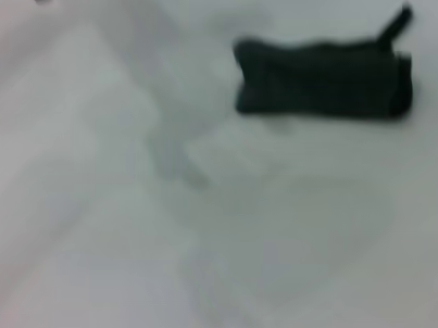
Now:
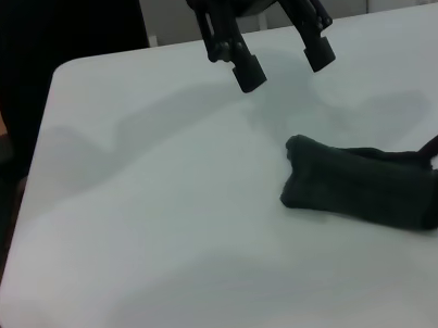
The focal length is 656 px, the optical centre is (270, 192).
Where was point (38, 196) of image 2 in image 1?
out of view
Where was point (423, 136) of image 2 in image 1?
[379, 17]
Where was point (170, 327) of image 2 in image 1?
[135, 260]
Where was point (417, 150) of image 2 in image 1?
[374, 33]
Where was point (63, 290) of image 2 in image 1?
[12, 238]
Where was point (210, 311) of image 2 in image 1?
[175, 237]
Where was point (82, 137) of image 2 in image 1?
[6, 68]
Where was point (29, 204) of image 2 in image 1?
out of view
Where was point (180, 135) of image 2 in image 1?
[116, 51]
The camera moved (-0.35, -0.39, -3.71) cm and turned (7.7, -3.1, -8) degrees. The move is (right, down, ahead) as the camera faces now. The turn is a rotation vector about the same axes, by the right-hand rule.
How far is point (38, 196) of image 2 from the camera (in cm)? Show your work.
Match in image 1: out of view, so can't triangulate
Estimated depth ≈ 54.4 cm
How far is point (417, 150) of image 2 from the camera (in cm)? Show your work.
Match in image 1: (374, 33)
Lens distortion: small
Corrected for the turn = (374, 33) rotated by (-7.7, 3.1, 8) degrees = (423, 141)
Shift in y = 141 - 150 = -9 px, too small to triangulate
Estimated depth ≈ 54.8 cm
